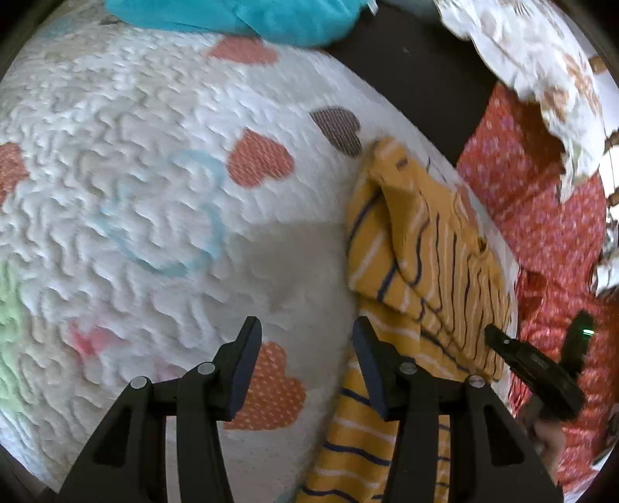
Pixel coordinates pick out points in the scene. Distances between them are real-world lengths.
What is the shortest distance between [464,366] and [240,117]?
37.6cm

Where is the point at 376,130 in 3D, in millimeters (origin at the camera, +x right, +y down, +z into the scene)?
(90, -170, 271)

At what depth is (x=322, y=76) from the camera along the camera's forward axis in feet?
0.826

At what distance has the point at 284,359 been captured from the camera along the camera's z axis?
0.140 meters

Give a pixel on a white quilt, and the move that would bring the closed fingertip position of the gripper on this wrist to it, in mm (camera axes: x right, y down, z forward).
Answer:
(162, 216), offset (-90, -62, -4)

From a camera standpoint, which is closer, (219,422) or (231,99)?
(219,422)

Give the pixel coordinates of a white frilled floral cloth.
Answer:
[542,65]

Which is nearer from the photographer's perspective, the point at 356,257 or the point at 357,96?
the point at 356,257

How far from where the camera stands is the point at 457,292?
8.94 inches

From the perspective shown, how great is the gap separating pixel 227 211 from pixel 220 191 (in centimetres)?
1.6

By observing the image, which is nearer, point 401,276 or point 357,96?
point 401,276

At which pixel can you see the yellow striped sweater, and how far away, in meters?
(437, 263), 0.202 meters

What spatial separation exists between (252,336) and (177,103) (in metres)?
0.194

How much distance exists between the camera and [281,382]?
13.4cm

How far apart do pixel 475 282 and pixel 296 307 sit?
0.253 m

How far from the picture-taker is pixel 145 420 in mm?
47

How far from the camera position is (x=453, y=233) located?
256 millimetres

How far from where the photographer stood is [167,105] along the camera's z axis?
0.142 m

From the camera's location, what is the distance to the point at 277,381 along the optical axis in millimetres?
133

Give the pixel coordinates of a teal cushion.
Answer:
[247,15]

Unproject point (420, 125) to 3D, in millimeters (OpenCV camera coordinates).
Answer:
(221, -263, 372)
